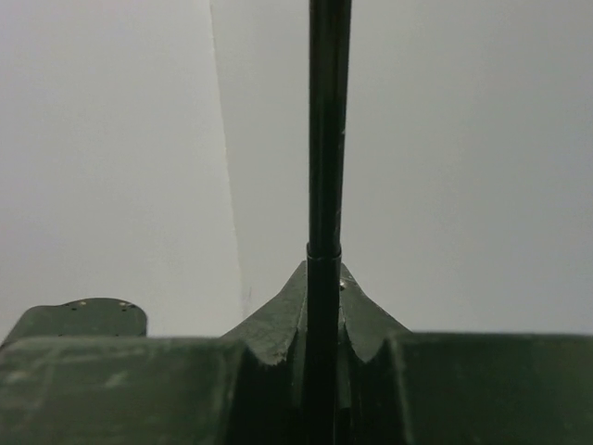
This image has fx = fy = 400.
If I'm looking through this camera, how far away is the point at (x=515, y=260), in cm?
47.9 cm

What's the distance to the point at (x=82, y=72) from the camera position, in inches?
25.3 in

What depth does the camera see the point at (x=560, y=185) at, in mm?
427 mm

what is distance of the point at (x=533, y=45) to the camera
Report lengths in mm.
418 mm

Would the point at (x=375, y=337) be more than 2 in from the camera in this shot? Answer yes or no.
yes

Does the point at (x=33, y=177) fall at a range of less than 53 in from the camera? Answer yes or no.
yes

